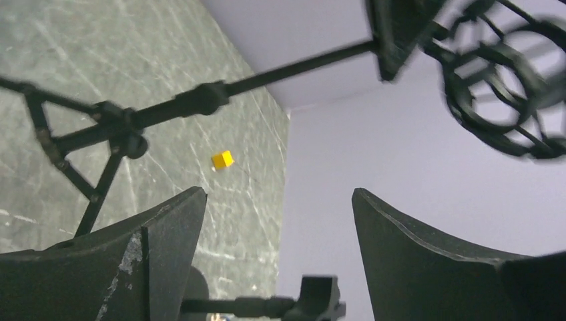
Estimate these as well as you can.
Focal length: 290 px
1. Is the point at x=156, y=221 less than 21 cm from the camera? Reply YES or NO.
YES
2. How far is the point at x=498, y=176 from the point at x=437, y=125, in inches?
7.0 in
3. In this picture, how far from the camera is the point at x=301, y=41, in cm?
72.3 cm
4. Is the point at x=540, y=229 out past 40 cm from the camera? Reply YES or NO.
YES
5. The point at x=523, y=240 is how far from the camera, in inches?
20.3 in
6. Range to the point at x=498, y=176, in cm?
58.5 cm
